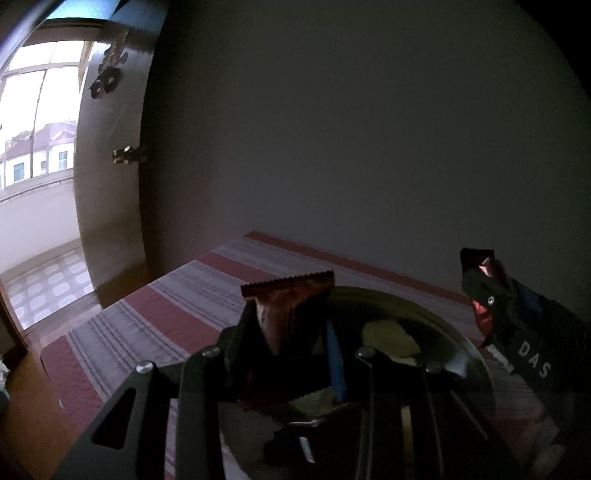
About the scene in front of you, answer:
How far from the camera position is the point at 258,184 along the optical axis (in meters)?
0.58

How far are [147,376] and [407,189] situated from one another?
52.8 cm

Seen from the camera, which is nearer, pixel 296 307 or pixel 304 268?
pixel 296 307

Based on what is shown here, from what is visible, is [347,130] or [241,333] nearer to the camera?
[241,333]

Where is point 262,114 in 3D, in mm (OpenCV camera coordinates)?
(-77, -338, 502)

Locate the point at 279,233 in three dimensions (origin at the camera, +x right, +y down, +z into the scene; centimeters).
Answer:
(-3.5, -3.9, 60.6)

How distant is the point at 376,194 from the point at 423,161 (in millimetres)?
136

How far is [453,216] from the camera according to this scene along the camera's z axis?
42.7 cm

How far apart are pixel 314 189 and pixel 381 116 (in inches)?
9.32

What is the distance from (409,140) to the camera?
41.0 centimetres

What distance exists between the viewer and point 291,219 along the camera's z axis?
0.58 meters

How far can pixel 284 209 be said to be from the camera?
0.58 metres

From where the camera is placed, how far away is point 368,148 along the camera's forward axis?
0.45 metres

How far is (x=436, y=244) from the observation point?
465 millimetres

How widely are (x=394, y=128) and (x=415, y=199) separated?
167 millimetres

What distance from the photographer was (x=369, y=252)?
0.54 meters

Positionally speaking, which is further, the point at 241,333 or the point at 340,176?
the point at 340,176
